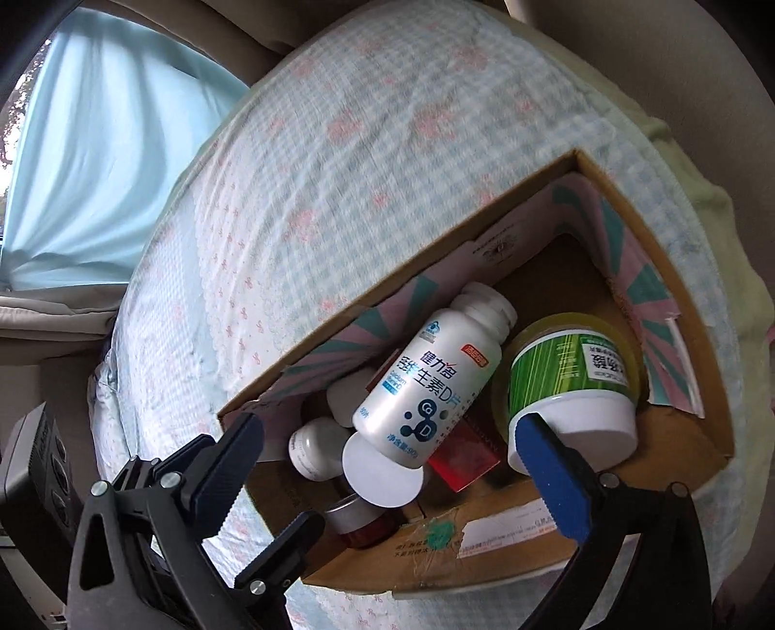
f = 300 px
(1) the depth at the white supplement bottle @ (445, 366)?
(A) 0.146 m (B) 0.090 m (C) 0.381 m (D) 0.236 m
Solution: A
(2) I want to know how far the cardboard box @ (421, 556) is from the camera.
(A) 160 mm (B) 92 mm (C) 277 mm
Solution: A
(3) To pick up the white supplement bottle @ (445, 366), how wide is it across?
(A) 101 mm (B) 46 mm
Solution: B
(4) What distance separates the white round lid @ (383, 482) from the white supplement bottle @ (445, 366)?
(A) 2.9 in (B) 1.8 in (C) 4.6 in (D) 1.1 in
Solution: C
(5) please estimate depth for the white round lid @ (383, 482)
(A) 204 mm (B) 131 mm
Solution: A
